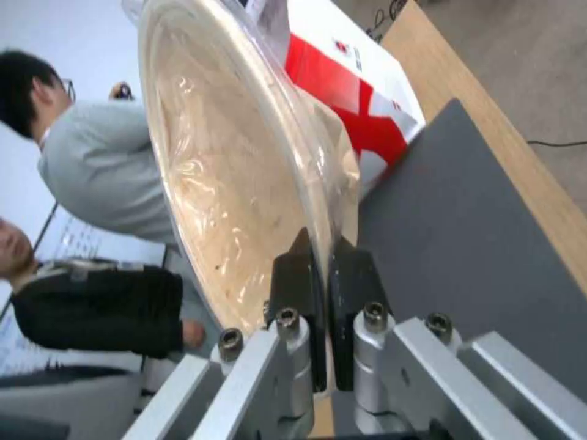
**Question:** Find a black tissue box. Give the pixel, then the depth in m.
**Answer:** No black tissue box in view, so I can't say.

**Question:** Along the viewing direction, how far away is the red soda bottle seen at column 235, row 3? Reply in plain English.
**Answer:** This image doesn't seem to have a red soda bottle in it.

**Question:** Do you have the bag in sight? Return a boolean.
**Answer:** true

